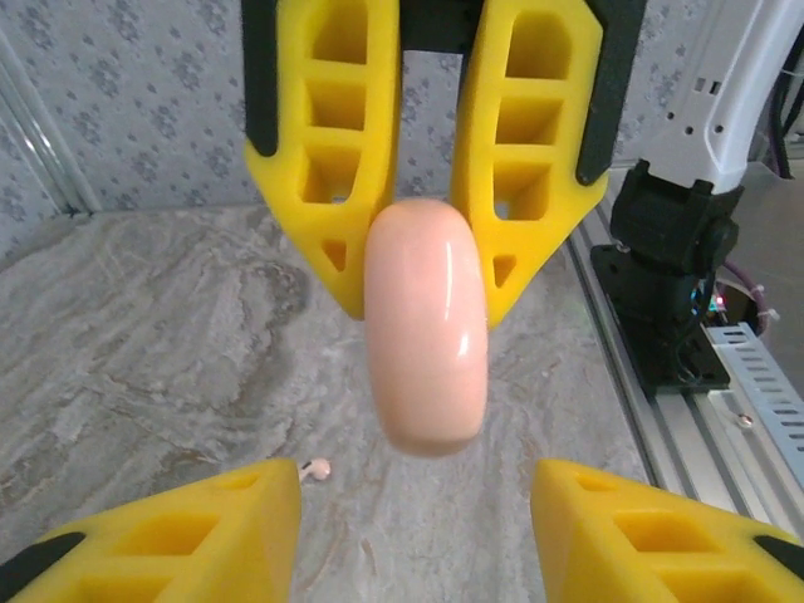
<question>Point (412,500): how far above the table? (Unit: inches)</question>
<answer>About 0 in</answer>
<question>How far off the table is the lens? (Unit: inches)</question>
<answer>About 13 in</answer>
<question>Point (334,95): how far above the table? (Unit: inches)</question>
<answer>About 12 in</answer>
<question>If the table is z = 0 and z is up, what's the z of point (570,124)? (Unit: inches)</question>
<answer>About 12 in</answer>
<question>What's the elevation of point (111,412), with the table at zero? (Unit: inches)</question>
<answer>About 0 in</answer>
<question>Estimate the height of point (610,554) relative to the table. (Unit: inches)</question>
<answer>About 11 in</answer>
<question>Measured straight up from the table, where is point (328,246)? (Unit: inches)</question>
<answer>About 11 in</answer>
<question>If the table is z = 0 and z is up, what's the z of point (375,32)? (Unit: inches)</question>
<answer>About 13 in</answer>
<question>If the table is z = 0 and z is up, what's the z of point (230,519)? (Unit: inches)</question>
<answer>About 11 in</answer>
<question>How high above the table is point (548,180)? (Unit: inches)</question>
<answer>About 12 in</answer>
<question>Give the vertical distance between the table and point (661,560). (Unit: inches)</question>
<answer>About 11 in</answer>
